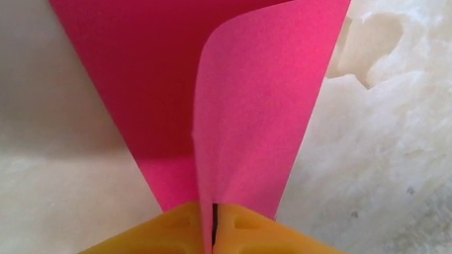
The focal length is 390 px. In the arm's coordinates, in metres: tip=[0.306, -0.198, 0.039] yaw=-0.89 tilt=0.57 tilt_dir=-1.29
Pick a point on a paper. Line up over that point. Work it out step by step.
Paper: at (207, 78)
Where the gripper would land: (176, 166)
Error right in the picture ≈ 0.010 m
Error up in the picture ≈ 0.027 m
Picture right, in the arm's axes = (cos(yaw), sin(yaw)) = (cos(-0.89), sin(-0.89)) = (0.629, -0.777)
Picture up, in the arm's axes = (-sin(yaw), cos(yaw)) = (0.777, 0.629)
Move = error right × picture right + error up × picture up = 0.010 × (0.629, -0.777) + 0.027 × (0.777, 0.629) = (0.027, 0.009) m
New position = tip + move = (0.306, -0.198) + (0.027, 0.009) = (0.333, -0.189) m
Length of the move = √(0.027² + 0.009²) = 0.028 m
Lined up already (within 0.02 m)? 0.028 ≥ 0.02, so no
